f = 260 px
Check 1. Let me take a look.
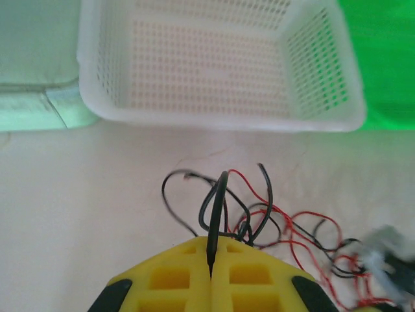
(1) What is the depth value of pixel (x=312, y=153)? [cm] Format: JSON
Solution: {"estimate_cm": 42.1}
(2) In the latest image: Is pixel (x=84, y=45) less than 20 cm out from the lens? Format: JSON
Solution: {"estimate": false}
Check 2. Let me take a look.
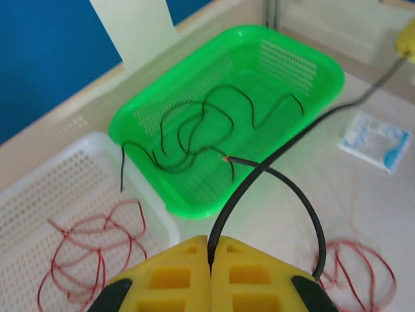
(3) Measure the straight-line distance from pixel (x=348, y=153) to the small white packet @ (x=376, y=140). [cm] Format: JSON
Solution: {"estimate_cm": 5.3}
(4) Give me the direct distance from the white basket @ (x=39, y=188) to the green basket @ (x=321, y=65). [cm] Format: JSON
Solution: {"estimate_cm": 52.6}
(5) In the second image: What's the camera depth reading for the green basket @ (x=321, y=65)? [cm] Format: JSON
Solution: {"estimate_cm": 44.3}
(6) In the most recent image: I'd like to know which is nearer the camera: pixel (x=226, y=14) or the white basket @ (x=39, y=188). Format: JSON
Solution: {"estimate": "white basket @ (x=39, y=188)"}
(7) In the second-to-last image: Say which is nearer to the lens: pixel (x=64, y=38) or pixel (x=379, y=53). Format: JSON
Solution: {"estimate": "pixel (x=64, y=38)"}
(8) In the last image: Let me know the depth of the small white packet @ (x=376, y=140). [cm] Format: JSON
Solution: {"estimate_cm": 44.4}
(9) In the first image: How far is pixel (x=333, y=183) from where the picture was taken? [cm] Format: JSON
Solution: {"estimate_cm": 41.5}
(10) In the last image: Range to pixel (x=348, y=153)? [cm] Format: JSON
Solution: {"estimate_cm": 44.7}
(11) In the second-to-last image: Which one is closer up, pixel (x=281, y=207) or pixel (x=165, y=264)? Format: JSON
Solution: {"estimate": "pixel (x=165, y=264)"}
